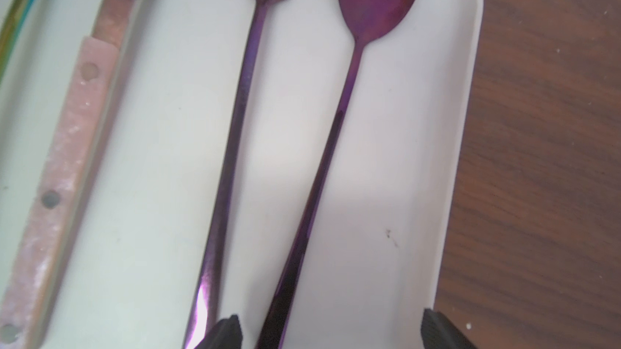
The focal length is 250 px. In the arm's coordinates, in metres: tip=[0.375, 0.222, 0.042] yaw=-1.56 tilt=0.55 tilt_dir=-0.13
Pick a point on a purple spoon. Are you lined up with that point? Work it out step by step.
Purple spoon: at (325, 166)
Going straight down, the gripper lands at: (322, 314)
Gap right in the picture ≈ 0.001 m
Gap up in the picture ≈ 0.061 m
Picture right, in the arm's axes = (cos(yaw), sin(yaw)) = (cos(-1.56), sin(-1.56)) = (0.011, -1.000)
Picture up, in the arm's axes = (-sin(yaw), cos(yaw)) = (1.000, 0.011)
Move = gap right × picture right + gap up × picture up = 0.001 × (0.011, -1.000) + 0.061 × (1.000, 0.011) = (0.061, 0.000) m
New position = tip + move = (0.375, 0.222) + (0.061, 0.000) = (0.436, 0.222) m
Length of the move = √(0.061² + 0.000²) = 0.061 m
Lined up (within 0.02 m)? 0.061 ≥ 0.02, so no
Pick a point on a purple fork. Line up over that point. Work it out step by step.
Purple fork: at (233, 139)
Going straight down, the gripper lands at: (322, 314)
Gap right in the picture ≈ -0.039 m
Gap up in the picture ≈ 0.071 m
Picture right, in the arm's axes = (cos(yaw), sin(yaw)) = (cos(-1.56), sin(-1.56)) = (0.011, -1.000)
Picture up, in the arm's axes = (-sin(yaw), cos(yaw)) = (1.000, 0.011)
Move = gap right × picture right + gap up × picture up = -0.039 × (0.011, -1.000) + 0.071 × (1.000, 0.011) = (0.071, 0.040) m
New position = tip + move = (0.375, 0.222) + (0.071, 0.040) = (0.446, 0.262) m
Length of the move = √(0.071² + 0.040²) = 0.081 m
Lined up before the move (within 0.02 m)? 0.081 ≥ 0.02, so no
